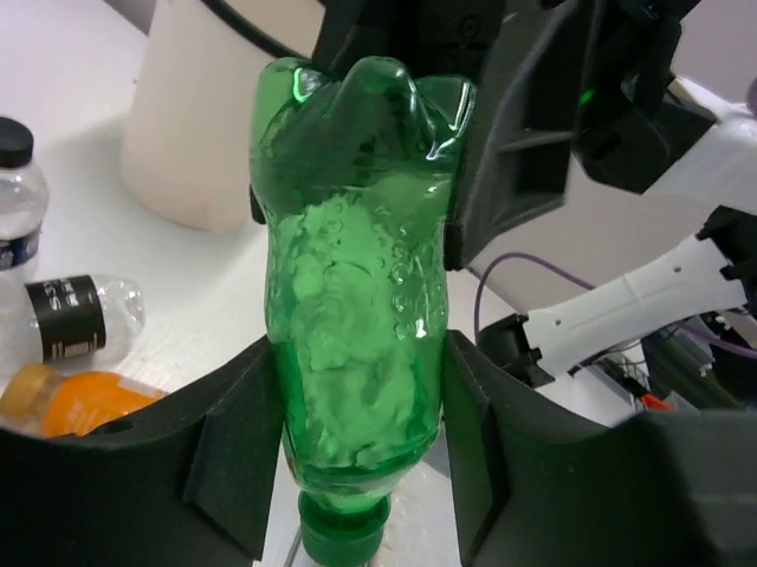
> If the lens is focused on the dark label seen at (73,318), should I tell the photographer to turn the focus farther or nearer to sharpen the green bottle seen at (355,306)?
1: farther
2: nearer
2
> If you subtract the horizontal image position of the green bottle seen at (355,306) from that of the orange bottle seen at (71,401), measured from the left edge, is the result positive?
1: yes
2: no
2
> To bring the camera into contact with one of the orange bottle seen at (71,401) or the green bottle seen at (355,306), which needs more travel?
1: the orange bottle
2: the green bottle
1
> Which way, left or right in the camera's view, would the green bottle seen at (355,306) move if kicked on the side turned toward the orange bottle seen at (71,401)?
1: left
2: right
2
